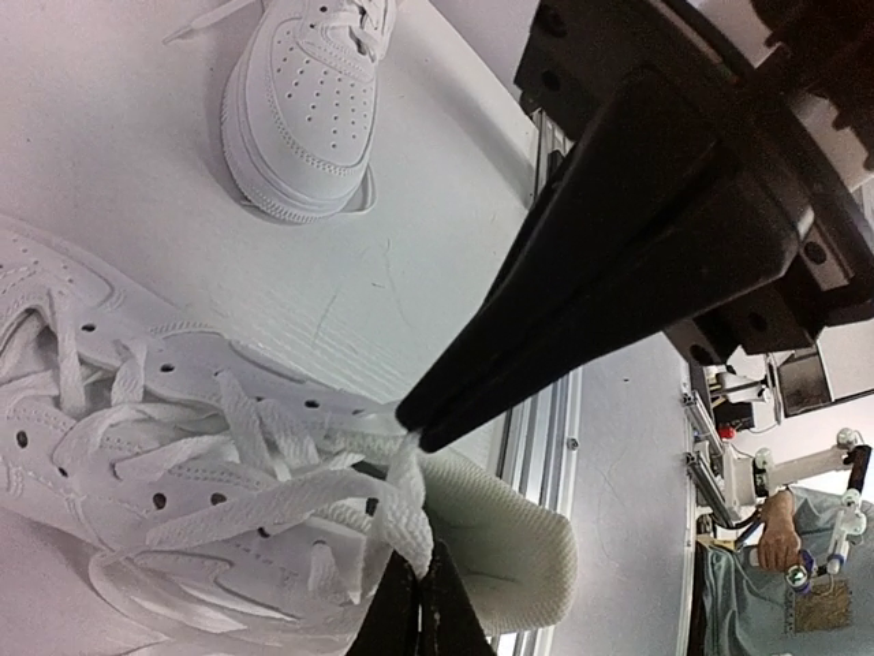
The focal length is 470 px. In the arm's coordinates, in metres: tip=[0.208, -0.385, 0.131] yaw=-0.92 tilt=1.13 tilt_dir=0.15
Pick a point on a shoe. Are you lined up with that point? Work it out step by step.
Shoe: at (298, 108)
Spot straight below the gripper: (217, 533)
Gap right in the image ≈ -0.023 m, ignoring height (the point only appears right of the landing spot because of the viewpoint)
Gap up in the image ≈ 0.189 m
Image right, in the arm's axes = (cos(yaw), sin(yaw)) = (cos(-0.92), sin(-0.92)) = (0.606, -0.796)
Image up, in the arm's axes = (-sin(yaw), cos(yaw)) = (0.796, 0.606)
Move = gap right × image right + gap up × image up = -0.023 × (0.606, -0.796) + 0.189 × (0.796, 0.606) = (0.137, 0.133) m
Target = tip + move = (0.208, -0.385) + (0.137, 0.133) = (0.345, -0.252) m
Length of the move = √(0.137² + 0.133²) = 0.191 m
Lined up (within 0.02 m)? 0.191 ≥ 0.02, so no
